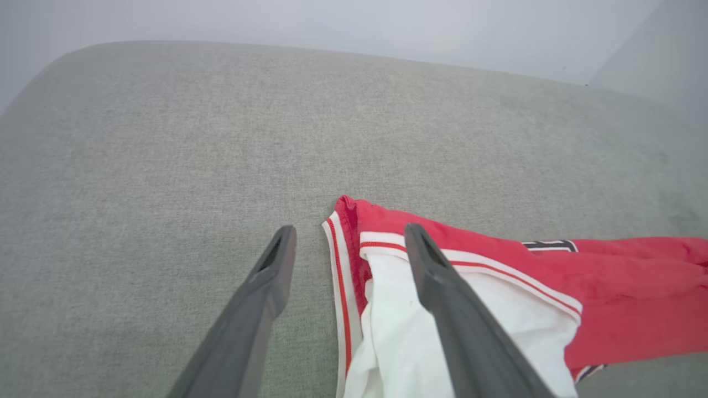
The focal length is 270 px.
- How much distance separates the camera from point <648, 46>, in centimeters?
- Roughly 61.1cm from the viewpoint.
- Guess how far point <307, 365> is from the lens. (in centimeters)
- I'd say 16.5cm.
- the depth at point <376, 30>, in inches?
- I'd say 20.2in.
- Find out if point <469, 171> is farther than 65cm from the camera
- No.
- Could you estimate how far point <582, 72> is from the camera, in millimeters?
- I'd say 665mm.
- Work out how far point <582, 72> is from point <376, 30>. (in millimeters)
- Best guess: 554mm.
